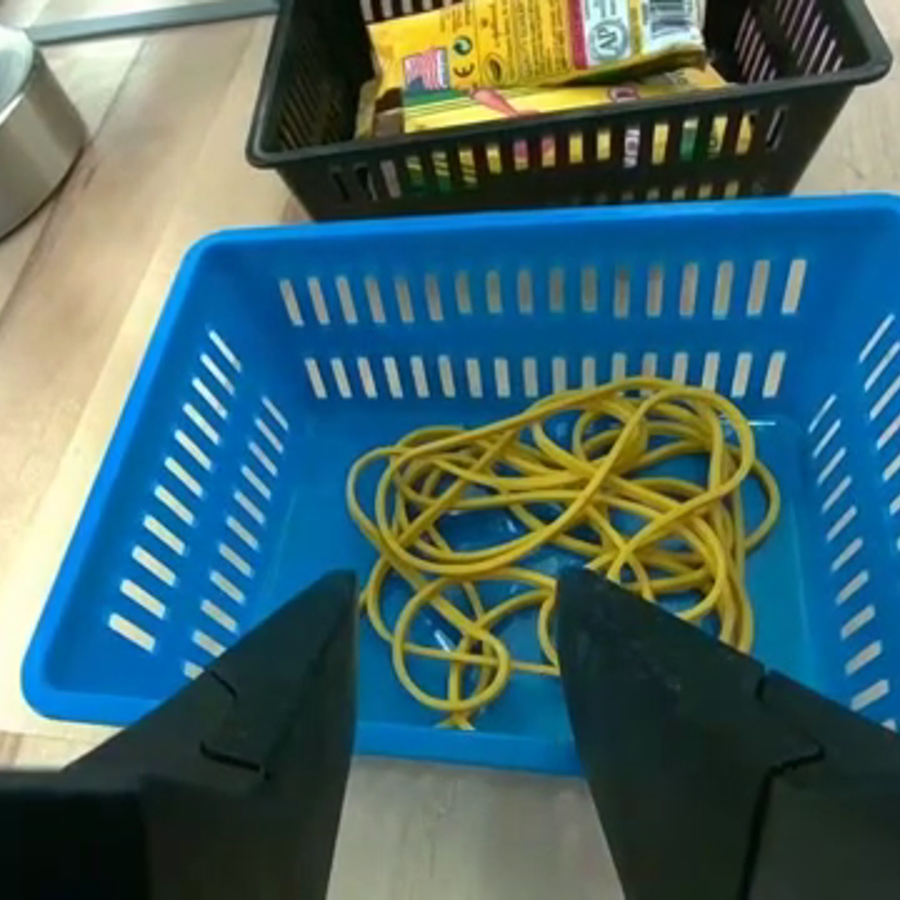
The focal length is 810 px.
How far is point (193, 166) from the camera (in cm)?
30.8
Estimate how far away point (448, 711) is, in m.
0.166
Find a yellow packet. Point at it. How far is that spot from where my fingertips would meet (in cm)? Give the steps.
Where the fingertips would meet: at (462, 599), depth: about 11.0 cm
Yellow packet: at (483, 41), depth: about 23.1 cm
Forward = object depth - fingertip depth = 23.1 - 11.0 = 12.1 cm
Right of the fingertips: about 1.8 cm
Down from the fingertips: about -13.9 cm
Total distance = sqrt(forward^2 + right^2 + down^2) = sqrt(12.1^2 + 1.8^2 + (-13.9)^2) = 18.5 cm
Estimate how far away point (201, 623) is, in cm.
17.4
